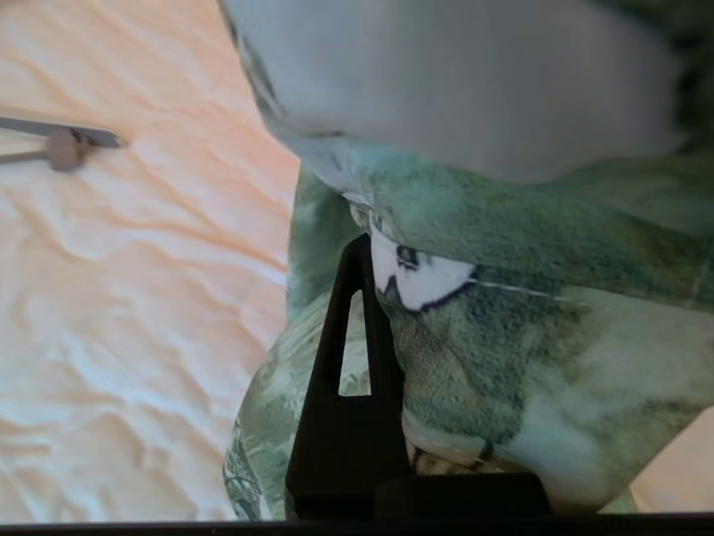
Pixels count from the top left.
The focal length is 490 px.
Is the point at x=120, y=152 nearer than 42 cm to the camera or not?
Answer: no
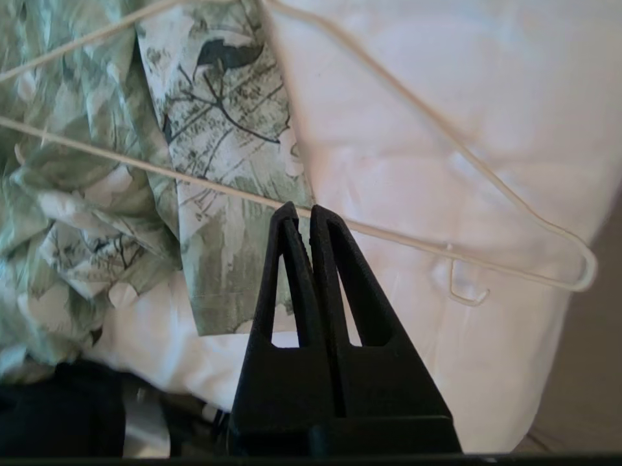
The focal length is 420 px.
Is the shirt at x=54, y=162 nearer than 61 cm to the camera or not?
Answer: yes
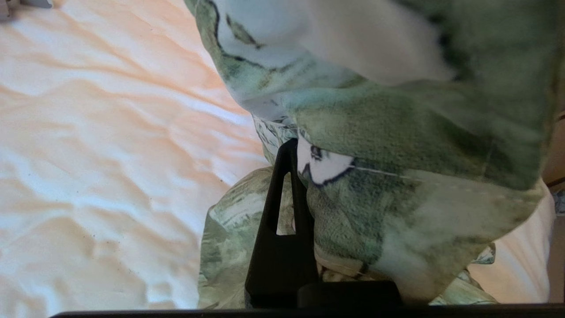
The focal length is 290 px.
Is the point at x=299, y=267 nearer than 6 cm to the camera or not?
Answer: no
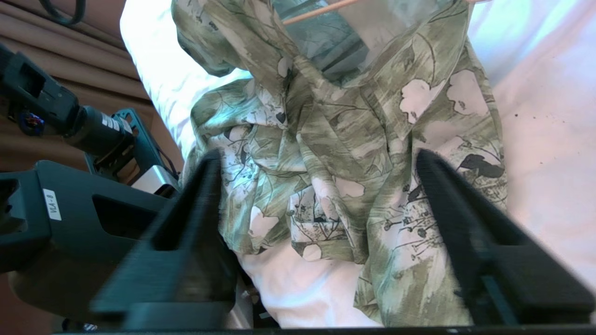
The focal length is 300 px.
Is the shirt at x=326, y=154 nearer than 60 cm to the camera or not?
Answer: yes
